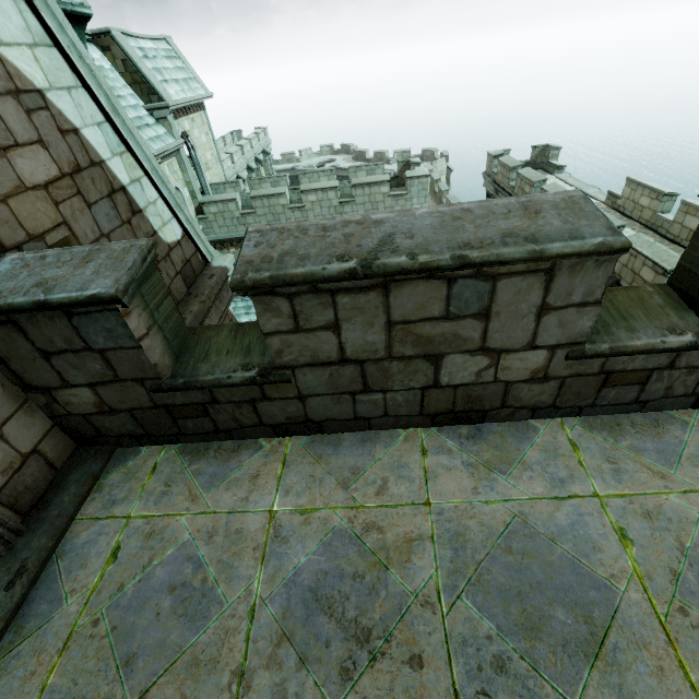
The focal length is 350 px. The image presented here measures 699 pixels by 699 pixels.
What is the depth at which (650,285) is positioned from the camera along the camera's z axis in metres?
2.89

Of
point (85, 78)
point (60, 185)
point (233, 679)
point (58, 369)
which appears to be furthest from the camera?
point (85, 78)

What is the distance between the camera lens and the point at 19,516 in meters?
2.76

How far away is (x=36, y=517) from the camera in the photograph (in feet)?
9.28

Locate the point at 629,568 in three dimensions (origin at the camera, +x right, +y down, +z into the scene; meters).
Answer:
(1.73, 1.35, 2.16)

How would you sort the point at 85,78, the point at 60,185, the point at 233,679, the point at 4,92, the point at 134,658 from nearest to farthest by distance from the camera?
the point at 233,679
the point at 134,658
the point at 4,92
the point at 60,185
the point at 85,78

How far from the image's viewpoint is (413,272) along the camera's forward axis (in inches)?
84.6

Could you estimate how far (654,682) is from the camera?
70.1 inches

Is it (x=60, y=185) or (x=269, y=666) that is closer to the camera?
(x=269, y=666)

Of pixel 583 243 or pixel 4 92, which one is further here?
pixel 4 92

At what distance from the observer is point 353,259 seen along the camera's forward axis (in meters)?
2.20

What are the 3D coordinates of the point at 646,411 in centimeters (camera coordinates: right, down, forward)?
(254, 53, 299)

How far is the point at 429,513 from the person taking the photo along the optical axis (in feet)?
8.38

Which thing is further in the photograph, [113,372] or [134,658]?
[113,372]

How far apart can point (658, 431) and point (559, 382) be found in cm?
94

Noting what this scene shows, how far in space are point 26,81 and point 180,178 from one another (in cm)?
1780

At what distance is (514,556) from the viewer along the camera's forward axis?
7.49ft

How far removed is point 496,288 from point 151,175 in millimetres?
4847

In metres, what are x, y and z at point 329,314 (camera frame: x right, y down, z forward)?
(-0.14, -0.24, 2.37)

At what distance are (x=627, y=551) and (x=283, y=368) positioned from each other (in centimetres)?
260

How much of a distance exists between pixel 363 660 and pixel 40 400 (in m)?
3.12

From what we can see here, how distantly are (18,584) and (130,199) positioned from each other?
160 inches

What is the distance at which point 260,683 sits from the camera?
6.38 feet
